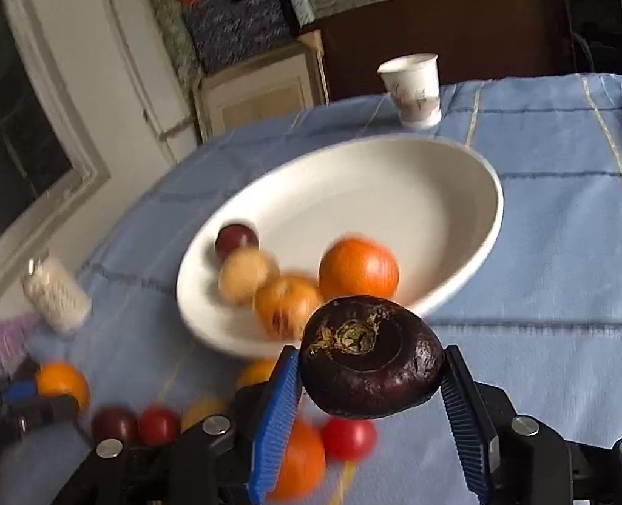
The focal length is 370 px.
**Question:** How far away from the viewer does the dark purple fruit at x=371, y=356 sit?
**Answer:** Around 10.9 cm.

**Question:** How far off is the white bowl at x=468, y=186 from whoever took this picture?
**Answer:** Around 26.6 cm.

**Question:** Compute the depth of the spot at pixel x=460, y=404 in camera coordinates.
**Answer:** Around 9.3 cm.

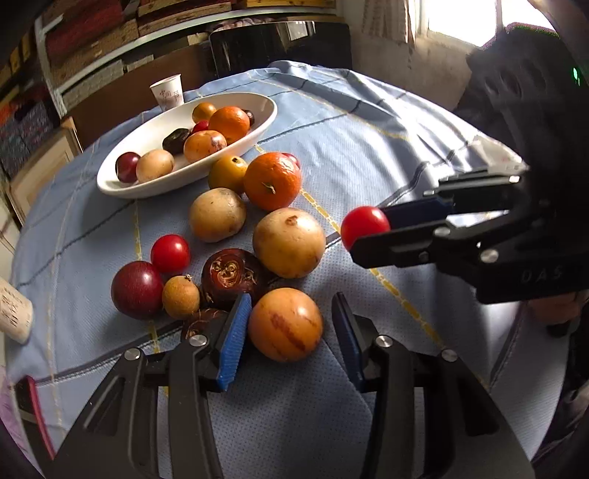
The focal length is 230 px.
**Question:** How far away from the viewer does the spot at pixel x=382, y=332 sit?
**Answer:** Around 11.8 cm.

**Question:** How far off is the orange-yellow fruit at x=285, y=324 from whoever took this picture?
**Answer:** Around 9.7 cm.

**Question:** Compute the depth of the spot at pixel x=292, y=366 in camera coordinates.
**Answer:** Around 11.2 cm.

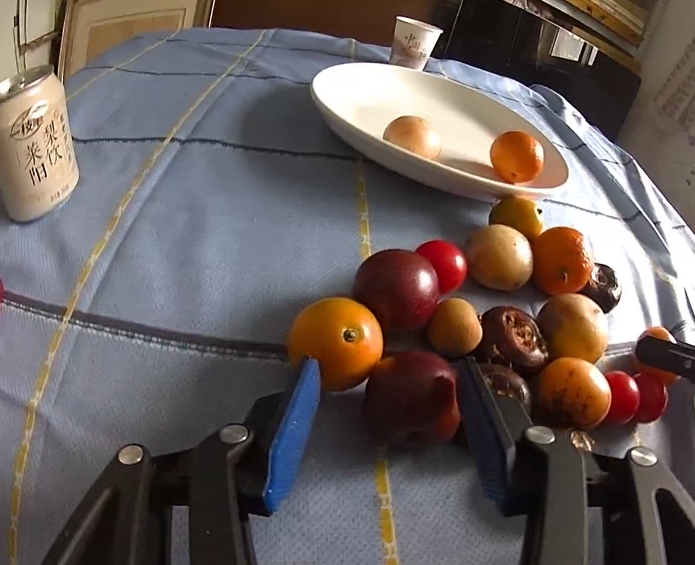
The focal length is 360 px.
**Question:** How far away from the viewer does the spot at pixel x=222, y=424 sit?
**Answer:** Around 13.0 cm.

**Question:** How far off is the spot at pixel x=537, y=335 from whoever took this picture?
**Answer:** Around 16.4 cm.

**Question:** Compute the depth of the spot at pixel x=303, y=41 in camera coordinates.
**Answer:** Around 49.4 cm.

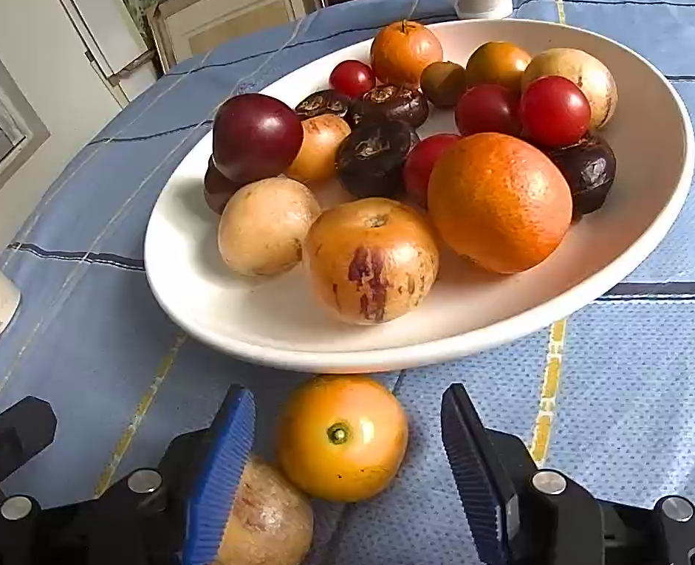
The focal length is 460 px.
**Question:** How far away from the viewer does the orange-yellow fruit at x=343, y=438 sit?
**Answer:** Around 10.6 cm.

**Question:** How far off is the white plate at x=661, y=190 from whoever took this picture?
**Answer:** Around 12.1 cm.

**Question:** Compute the depth of the tan speckled fruit at x=266, y=530 in camera coordinates.
**Answer:** Around 10.6 cm.

